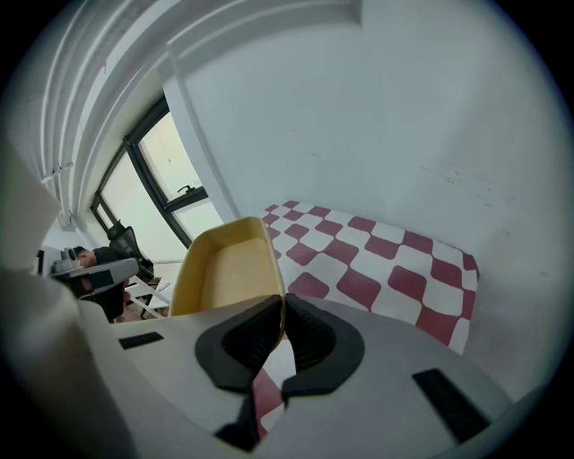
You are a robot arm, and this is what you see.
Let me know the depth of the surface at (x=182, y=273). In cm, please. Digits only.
13.6
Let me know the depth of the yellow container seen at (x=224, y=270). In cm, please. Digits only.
17.1
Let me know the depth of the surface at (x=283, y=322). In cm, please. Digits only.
9.5
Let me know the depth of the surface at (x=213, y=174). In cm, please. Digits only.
66.9
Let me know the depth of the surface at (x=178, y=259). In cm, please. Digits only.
173.3
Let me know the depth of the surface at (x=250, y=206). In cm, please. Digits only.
81.4
